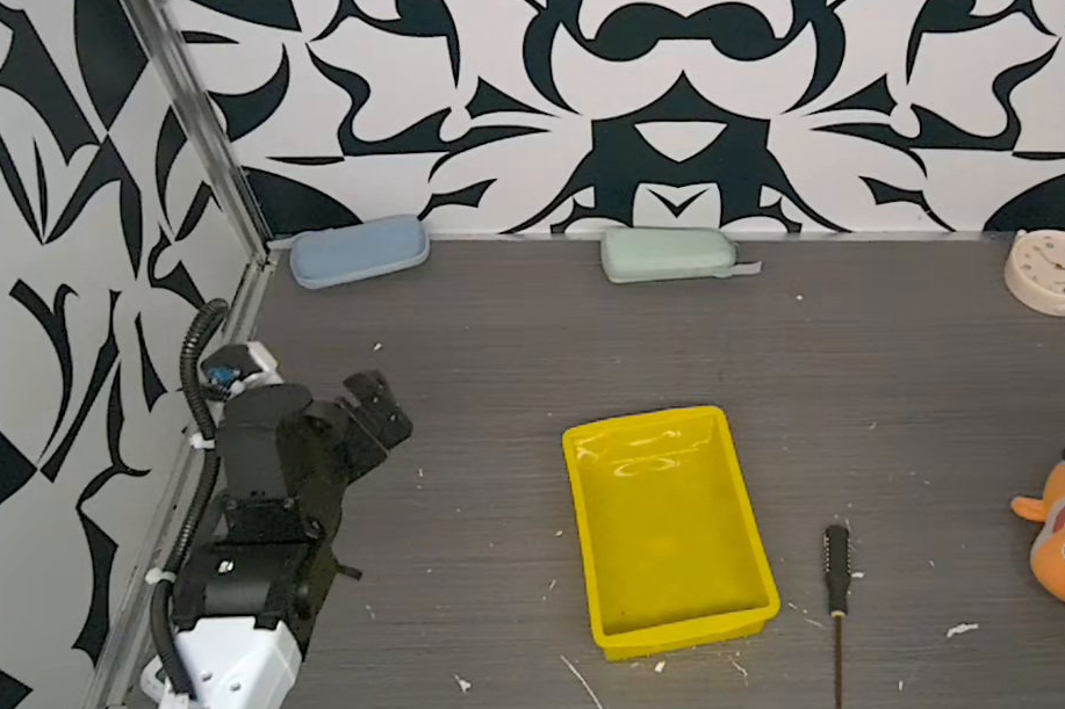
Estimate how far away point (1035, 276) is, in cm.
115.7
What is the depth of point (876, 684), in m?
0.852
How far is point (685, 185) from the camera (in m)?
1.217
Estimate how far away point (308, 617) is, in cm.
56.3
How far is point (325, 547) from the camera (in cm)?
58.7
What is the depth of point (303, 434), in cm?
59.3
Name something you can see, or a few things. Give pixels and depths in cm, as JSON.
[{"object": "black handled screwdriver", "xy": [835, 548], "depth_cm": 92.3}, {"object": "pink round clock", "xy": [1055, 272], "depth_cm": 116.5}, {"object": "yellow plastic bin", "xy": [671, 554], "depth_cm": 93.0}, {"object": "green eyeglass case", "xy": [627, 257], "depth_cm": 117.1}]
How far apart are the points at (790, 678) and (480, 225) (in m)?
0.739
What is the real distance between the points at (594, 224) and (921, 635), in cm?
68.6
